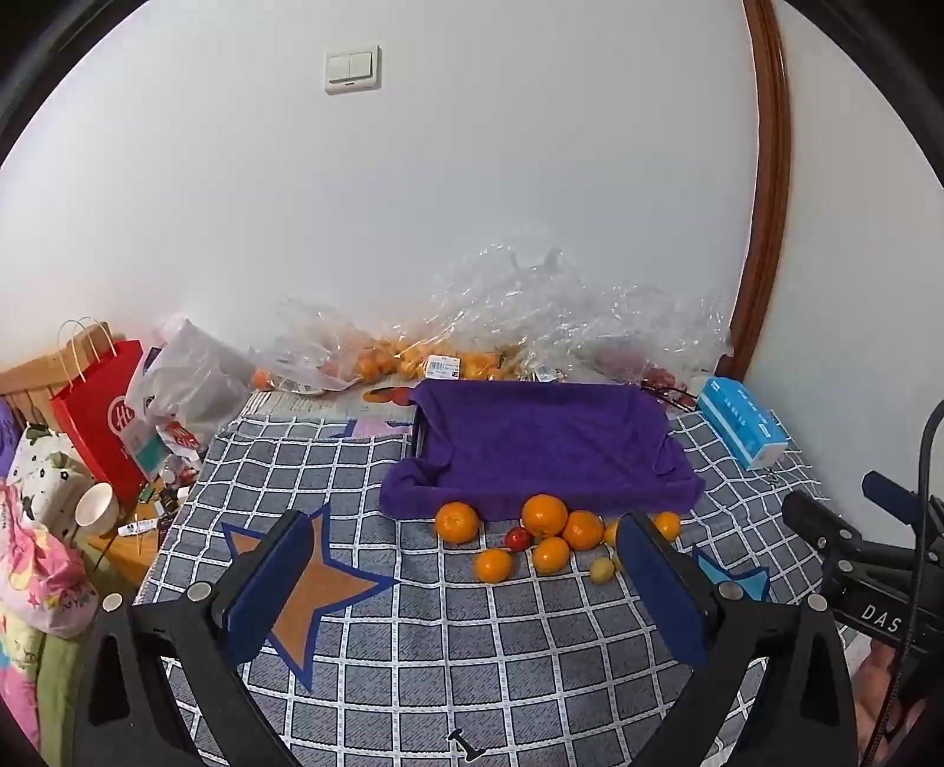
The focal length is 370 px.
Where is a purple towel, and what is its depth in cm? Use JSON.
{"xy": [500, 443], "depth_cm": 45.2}
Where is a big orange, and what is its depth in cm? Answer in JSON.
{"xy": [457, 520], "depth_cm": 32.8}
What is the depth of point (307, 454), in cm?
42.5
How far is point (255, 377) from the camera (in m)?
0.519
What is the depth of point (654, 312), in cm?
44.5
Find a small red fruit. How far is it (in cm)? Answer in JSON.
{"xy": [519, 539], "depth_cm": 32.5}
